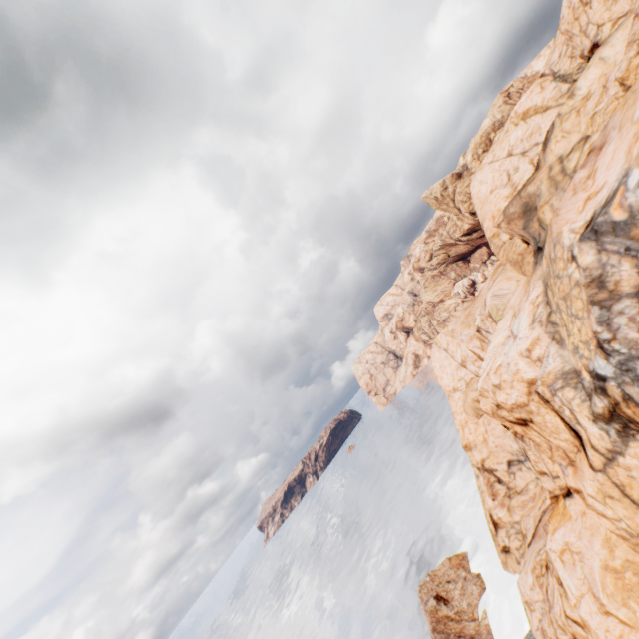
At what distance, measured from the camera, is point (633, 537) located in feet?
38.7

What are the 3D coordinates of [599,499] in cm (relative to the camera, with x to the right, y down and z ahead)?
(1086, 699, 1239)

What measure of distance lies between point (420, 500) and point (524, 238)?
180 feet

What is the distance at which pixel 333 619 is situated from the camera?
57688mm

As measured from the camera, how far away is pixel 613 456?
10469 millimetres

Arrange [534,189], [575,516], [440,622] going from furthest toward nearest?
[440,622] → [534,189] → [575,516]

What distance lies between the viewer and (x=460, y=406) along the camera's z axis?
40.0 m

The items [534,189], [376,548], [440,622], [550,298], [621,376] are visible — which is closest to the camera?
[621,376]

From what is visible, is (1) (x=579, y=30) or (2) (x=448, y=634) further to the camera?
(2) (x=448, y=634)

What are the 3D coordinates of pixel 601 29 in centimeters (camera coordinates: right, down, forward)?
(1790, -1841, 2028)

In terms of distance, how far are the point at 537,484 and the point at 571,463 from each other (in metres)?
24.5

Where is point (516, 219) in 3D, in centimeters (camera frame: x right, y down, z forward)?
(1402, -714, 2272)

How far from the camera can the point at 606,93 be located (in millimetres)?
16219

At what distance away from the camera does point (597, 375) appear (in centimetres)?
962

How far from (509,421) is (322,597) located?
76049 mm

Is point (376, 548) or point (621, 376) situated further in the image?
point (376, 548)

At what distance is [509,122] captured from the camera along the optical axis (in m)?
31.6

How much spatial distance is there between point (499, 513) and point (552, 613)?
16.7 meters

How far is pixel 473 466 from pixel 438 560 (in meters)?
15.7

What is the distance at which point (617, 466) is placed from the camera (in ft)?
34.7

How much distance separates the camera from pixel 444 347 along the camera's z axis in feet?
132

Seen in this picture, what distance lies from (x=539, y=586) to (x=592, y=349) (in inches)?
877
